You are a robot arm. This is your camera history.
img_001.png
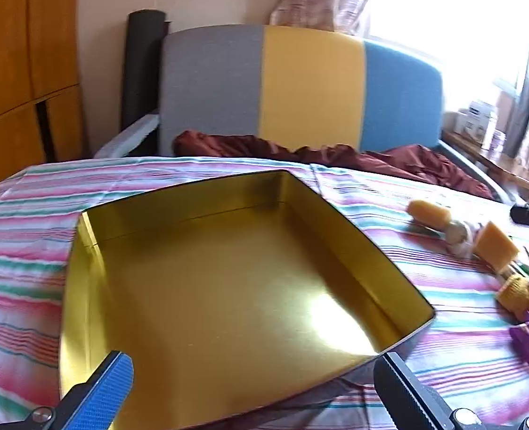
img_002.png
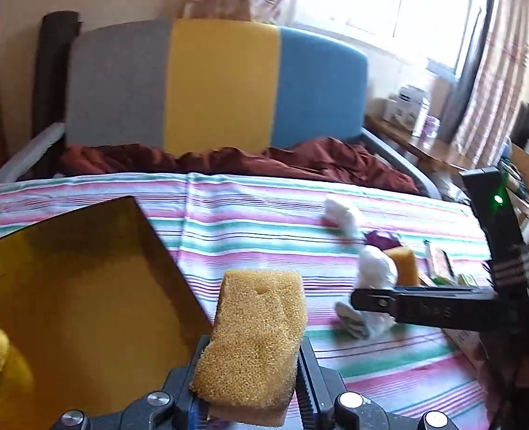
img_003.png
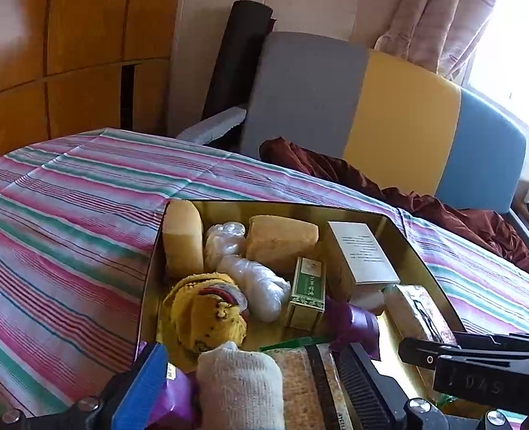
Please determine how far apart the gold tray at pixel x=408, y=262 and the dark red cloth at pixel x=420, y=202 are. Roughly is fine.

290mm

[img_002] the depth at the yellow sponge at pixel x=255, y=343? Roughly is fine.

92mm

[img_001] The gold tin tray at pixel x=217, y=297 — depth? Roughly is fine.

264mm

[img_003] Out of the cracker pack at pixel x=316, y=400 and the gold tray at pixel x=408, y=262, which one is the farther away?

the gold tray

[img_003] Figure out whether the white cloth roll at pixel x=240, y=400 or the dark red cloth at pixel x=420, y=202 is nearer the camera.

the white cloth roll

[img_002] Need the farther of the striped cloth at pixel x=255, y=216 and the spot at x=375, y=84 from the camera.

the spot at x=375, y=84

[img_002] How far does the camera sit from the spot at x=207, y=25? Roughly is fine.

849mm

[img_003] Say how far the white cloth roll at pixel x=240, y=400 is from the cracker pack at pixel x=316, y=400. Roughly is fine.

56mm

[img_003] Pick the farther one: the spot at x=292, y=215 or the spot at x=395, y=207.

the spot at x=395, y=207

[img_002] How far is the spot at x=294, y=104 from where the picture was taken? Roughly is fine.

1008mm

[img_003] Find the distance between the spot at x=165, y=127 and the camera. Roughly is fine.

1417mm

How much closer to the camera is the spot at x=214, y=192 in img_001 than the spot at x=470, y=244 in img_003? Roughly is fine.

116mm

